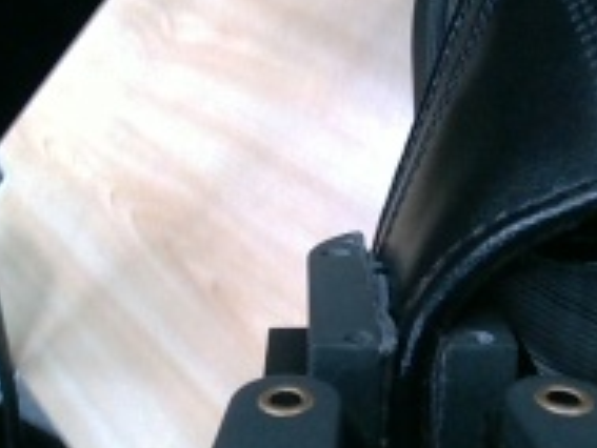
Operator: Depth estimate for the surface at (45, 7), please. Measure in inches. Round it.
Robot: Somewhere near 24 in.
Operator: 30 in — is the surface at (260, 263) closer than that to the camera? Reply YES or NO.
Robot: YES
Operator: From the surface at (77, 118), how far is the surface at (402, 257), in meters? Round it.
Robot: The distance is about 0.46 m.
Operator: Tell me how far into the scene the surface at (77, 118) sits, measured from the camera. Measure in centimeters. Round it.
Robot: I'd estimate 51 cm.
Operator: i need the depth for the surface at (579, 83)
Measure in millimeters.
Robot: The depth is 86 mm.
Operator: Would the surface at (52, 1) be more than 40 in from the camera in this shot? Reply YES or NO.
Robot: NO
